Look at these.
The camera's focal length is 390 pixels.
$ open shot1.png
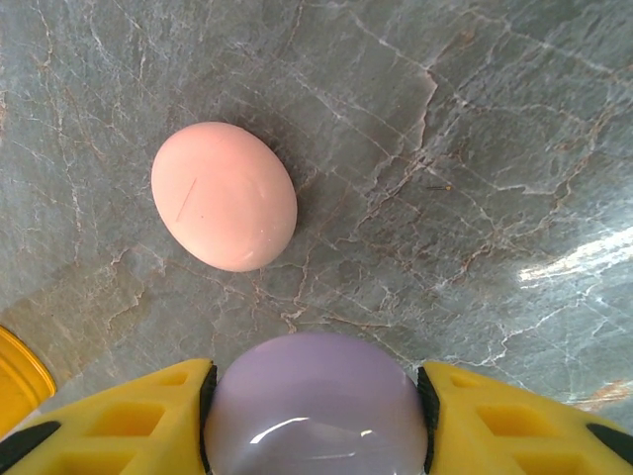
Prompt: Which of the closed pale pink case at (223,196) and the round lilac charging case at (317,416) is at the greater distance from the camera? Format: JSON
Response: {"answer": "closed pale pink case"}

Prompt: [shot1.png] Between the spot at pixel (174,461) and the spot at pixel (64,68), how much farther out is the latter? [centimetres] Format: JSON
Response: {"answer_cm": 8.1}

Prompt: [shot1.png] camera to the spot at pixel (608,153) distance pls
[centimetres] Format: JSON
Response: {"answer_cm": 8.3}

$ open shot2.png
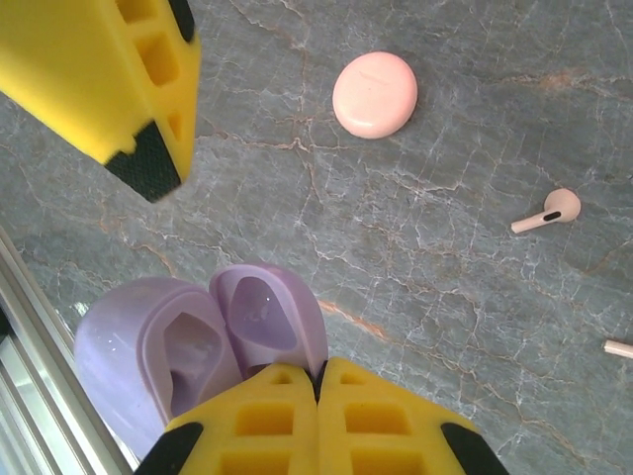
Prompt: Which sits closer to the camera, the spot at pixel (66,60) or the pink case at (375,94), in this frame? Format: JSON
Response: {"answer": "spot at pixel (66,60)"}

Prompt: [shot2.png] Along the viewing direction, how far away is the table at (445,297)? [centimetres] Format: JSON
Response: {"answer_cm": 21.5}

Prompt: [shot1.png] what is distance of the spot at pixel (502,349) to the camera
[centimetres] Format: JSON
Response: {"answer_cm": 12.0}

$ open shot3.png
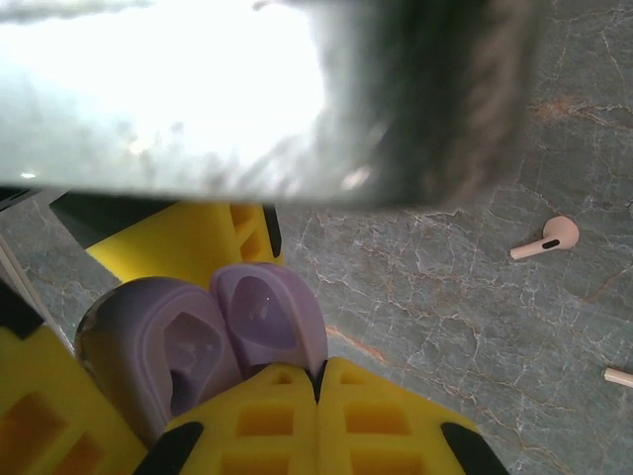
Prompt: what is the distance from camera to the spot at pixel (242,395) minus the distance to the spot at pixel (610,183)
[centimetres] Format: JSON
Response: {"answer_cm": -12.1}

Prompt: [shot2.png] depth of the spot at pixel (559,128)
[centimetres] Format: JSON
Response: {"answer_cm": 20.2}

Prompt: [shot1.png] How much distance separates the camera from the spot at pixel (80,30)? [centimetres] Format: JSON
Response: {"answer_cm": 13.0}

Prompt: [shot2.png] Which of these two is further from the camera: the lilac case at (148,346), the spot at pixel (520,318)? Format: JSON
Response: {"answer": "spot at pixel (520,318)"}

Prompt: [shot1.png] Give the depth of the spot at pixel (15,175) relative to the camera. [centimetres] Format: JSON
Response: {"answer_cm": 19.7}

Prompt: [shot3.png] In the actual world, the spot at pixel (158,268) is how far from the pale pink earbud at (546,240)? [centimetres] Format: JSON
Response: {"answer_cm": 18.0}

